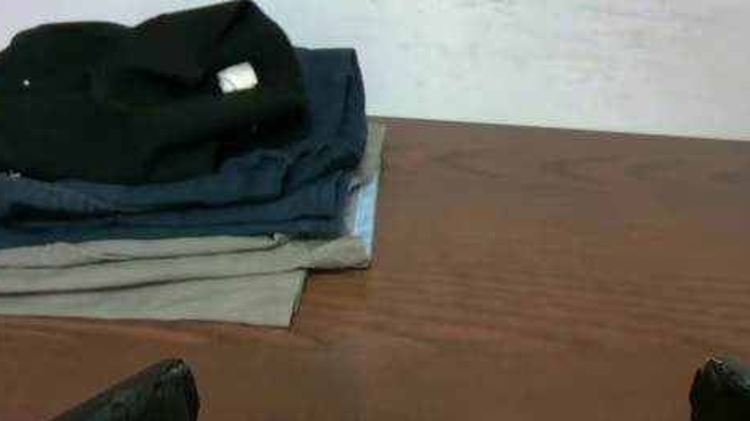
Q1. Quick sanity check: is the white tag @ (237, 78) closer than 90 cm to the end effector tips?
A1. Yes

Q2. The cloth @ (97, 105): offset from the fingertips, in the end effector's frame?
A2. 24.5 cm left, then 2.8 cm down, then 28.4 cm forward

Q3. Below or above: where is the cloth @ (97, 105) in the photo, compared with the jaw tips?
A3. Above

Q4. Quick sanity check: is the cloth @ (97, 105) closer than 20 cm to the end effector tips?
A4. No

